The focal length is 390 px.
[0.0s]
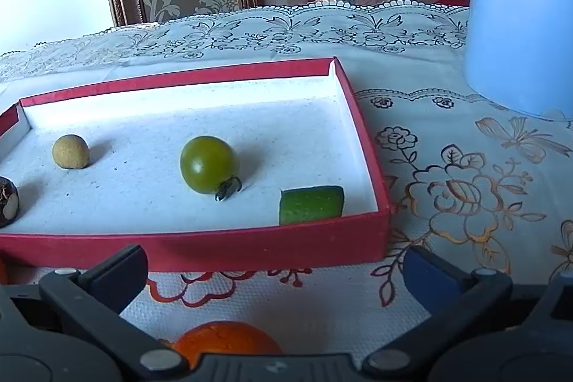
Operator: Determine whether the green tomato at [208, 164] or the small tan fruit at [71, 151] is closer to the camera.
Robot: green tomato
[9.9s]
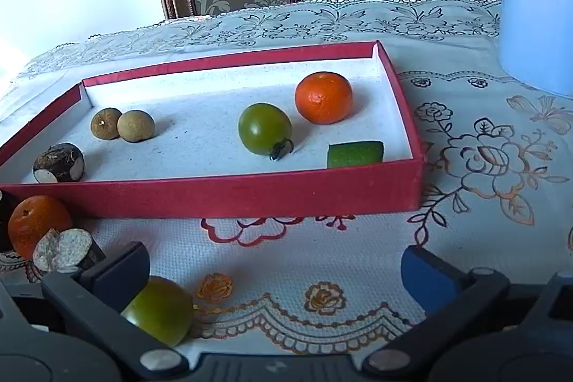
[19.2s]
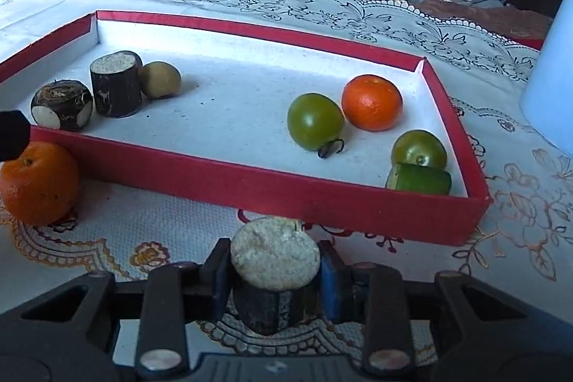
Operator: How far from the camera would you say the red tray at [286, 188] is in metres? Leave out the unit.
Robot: 0.178
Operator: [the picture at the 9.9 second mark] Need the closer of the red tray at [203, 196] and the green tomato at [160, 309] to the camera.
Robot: green tomato
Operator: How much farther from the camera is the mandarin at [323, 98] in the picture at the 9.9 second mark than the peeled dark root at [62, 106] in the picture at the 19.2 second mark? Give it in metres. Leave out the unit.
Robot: 0.055
